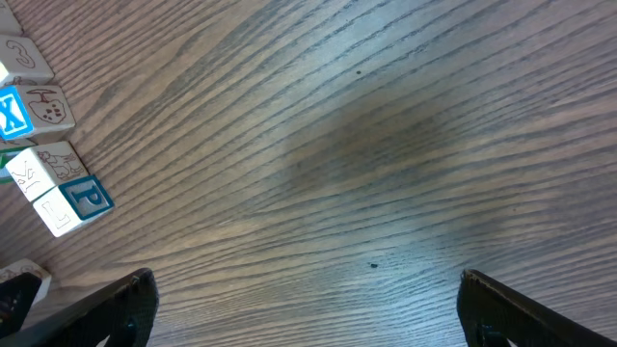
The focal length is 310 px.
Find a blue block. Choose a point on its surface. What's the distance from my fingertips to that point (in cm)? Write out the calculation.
Where the fingertips would meet: at (304, 287), depth ≈ 9.5 cm
Blue block: at (15, 123), depth ≈ 20.2 cm
Ahead = object depth - fingertip depth = 20.2 - 9.5 = 10.7 cm
Right of the fingertips ≈ -18.8 cm
Down from the fingertips ≈ -6.6 cm
Distance = √(ahead² + right² + down²) = √(10.7² + (-18.8)² + (-6.6)²) = 22.6 cm
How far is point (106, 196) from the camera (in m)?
0.236
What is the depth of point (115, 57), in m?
0.208
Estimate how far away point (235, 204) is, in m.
0.216
